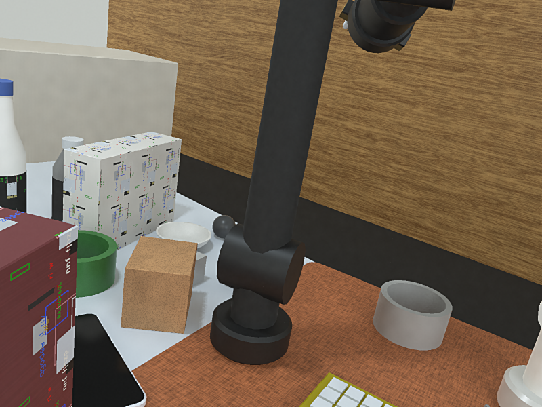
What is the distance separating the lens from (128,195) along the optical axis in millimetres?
731

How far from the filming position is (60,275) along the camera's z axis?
0.287 meters

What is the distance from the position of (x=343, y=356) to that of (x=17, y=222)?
40.9cm

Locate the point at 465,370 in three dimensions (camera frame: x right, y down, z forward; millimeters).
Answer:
(232, 199, 591)

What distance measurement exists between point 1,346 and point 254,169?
30.2 centimetres

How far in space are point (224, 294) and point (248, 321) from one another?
13.8cm

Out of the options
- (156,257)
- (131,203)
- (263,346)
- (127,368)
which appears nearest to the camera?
(127,368)

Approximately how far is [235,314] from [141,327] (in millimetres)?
112

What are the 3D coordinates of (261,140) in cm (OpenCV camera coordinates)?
(-1.0, -6.3, 49.1)

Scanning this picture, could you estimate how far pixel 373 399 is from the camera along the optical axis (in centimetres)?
49.1

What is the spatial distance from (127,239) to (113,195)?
0.091m

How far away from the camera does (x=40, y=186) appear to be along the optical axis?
93.6cm

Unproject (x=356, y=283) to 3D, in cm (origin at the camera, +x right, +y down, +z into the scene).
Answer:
(13.2, 12.2, 76.4)

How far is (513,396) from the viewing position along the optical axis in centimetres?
51.3

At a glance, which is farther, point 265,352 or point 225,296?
point 225,296

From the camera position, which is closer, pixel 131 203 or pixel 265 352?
pixel 265 352

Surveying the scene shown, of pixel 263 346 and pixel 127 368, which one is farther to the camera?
pixel 263 346

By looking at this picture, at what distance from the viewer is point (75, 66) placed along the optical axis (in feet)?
5.363

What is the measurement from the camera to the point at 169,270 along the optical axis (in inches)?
21.64

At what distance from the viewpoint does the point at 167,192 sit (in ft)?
2.730

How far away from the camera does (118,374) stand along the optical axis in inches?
18.86

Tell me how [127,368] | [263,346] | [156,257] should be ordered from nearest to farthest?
1. [127,368]
2. [263,346]
3. [156,257]

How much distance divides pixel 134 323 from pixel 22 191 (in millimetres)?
253
